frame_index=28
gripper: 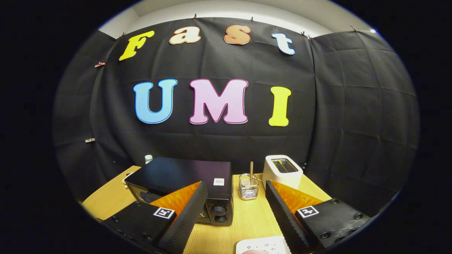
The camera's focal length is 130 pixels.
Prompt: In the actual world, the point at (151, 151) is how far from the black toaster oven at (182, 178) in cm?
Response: About 61.8 centimeters

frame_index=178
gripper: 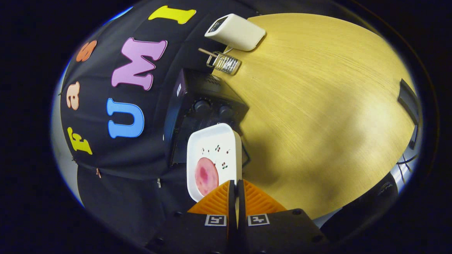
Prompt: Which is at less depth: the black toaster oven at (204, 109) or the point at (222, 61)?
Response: The black toaster oven at (204, 109)

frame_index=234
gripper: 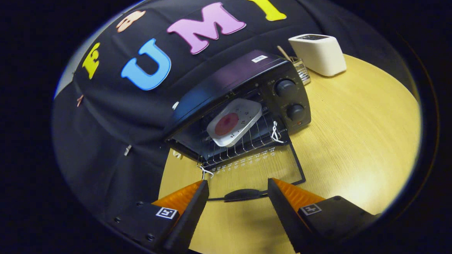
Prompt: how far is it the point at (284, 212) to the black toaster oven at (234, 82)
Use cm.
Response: About 22.1 centimeters

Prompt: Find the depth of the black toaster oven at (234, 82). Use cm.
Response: About 20.8 centimeters

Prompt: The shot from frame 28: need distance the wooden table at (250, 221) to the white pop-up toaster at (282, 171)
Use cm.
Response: About 25.1 centimeters

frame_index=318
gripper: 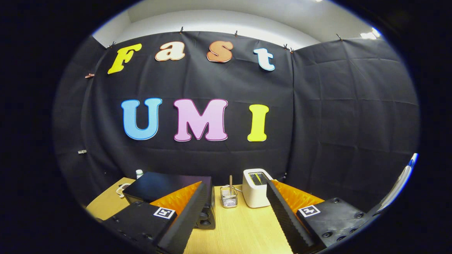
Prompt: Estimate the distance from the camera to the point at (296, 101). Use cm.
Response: About 102.3 centimeters

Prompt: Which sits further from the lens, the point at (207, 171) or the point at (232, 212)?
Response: The point at (207, 171)

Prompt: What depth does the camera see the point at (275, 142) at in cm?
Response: About 98.9 centimeters

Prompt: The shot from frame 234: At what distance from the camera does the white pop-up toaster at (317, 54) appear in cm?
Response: About 26.2 centimeters

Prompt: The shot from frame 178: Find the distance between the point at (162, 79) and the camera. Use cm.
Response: About 68.1 centimeters

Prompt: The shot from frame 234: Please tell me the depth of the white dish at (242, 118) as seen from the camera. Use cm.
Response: About 31.6 centimeters

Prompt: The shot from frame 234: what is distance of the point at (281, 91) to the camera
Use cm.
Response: About 19.1 centimeters

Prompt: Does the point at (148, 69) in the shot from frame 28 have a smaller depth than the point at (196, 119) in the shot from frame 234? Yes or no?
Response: No

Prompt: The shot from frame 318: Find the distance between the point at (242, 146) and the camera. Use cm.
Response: About 92.7 centimeters

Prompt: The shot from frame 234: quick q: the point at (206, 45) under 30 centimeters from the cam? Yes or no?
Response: No

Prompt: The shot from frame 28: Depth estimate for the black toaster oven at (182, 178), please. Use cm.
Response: About 32.2 centimeters

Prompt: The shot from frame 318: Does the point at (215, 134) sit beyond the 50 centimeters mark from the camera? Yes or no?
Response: Yes

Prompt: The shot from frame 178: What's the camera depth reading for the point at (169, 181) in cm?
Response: About 94.8 centimeters

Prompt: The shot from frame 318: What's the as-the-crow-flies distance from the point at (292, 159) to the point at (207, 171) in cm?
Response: About 74.9 centimeters

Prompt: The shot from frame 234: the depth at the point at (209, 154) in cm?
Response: About 35.2 centimeters

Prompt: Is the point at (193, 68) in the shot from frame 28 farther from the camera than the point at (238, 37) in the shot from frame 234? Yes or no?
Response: Yes

